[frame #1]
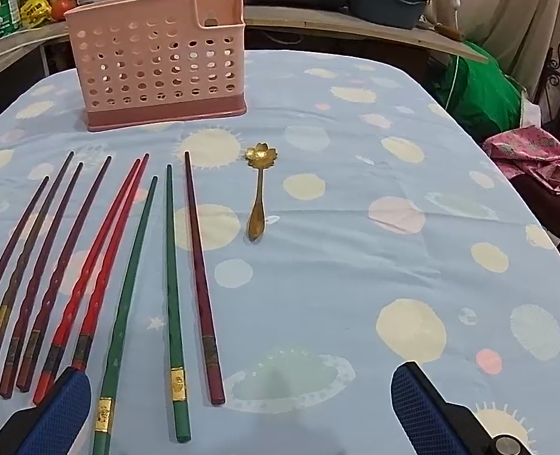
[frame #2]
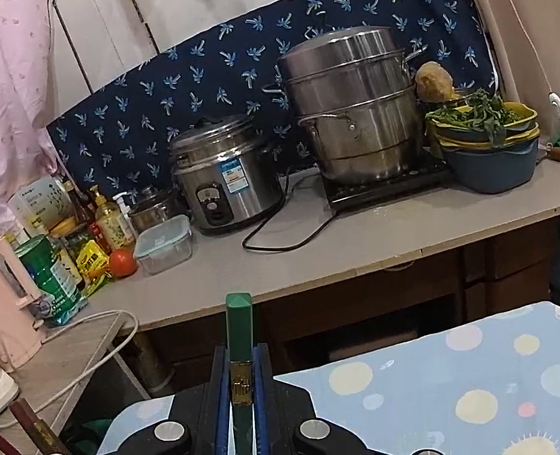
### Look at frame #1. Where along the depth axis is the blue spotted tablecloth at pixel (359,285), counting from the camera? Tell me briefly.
It's about 9.4 inches away.

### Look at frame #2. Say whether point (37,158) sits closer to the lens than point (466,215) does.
No

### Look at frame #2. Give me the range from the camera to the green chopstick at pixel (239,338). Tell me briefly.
I'd say 3.9 inches.

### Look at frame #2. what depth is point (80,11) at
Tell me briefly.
Looks like 40.5 inches.

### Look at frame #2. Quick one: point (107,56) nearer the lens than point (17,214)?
No

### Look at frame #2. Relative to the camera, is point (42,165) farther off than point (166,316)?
Yes

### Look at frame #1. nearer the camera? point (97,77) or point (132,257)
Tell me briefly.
Point (132,257).

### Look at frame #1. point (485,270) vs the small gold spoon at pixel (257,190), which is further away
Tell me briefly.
The small gold spoon at pixel (257,190) is the farther one.

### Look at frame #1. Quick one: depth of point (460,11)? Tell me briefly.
Close to 43.3 inches.

